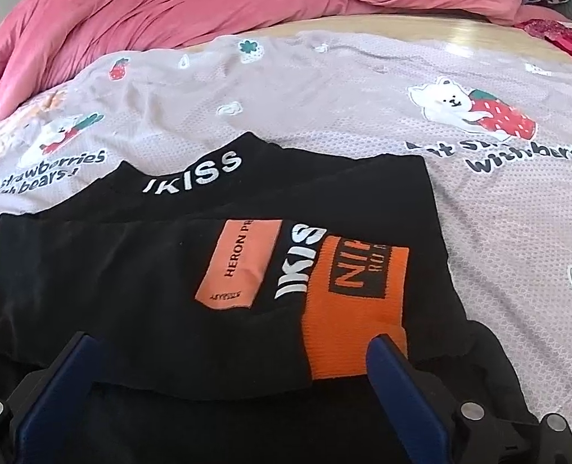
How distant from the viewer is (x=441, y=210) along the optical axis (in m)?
0.24

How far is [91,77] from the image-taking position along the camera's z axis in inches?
23.59

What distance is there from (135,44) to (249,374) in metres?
0.92

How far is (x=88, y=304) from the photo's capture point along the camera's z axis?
19.2 cm

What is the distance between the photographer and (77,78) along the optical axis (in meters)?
0.62

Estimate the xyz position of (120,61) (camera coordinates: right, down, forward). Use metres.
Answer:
(-0.337, -0.370, 0.607)

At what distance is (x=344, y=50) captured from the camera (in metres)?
0.50

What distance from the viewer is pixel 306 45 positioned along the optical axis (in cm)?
54.1

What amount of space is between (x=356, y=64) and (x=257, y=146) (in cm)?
27.2

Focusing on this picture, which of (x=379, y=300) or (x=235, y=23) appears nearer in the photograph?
(x=379, y=300)

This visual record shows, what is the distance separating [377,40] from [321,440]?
556 mm

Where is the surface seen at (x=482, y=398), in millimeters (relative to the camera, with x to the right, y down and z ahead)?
(104, 81, 140)

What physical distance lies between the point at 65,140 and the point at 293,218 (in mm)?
388

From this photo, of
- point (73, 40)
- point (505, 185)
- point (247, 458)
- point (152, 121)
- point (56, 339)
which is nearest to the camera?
point (247, 458)

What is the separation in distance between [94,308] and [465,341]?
221mm

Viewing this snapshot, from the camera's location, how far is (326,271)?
0.632 feet

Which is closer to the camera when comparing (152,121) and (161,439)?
(161,439)

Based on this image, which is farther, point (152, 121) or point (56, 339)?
point (152, 121)

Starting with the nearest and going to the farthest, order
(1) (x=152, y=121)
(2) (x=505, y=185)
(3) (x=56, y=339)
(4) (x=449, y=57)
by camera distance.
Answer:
(3) (x=56, y=339) → (2) (x=505, y=185) → (1) (x=152, y=121) → (4) (x=449, y=57)

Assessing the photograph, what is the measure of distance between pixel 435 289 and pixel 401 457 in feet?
0.32

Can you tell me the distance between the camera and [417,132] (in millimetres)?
320

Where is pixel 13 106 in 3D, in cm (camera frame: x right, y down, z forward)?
(-73.6, -36.5, 69.0)

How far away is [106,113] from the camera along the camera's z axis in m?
0.45
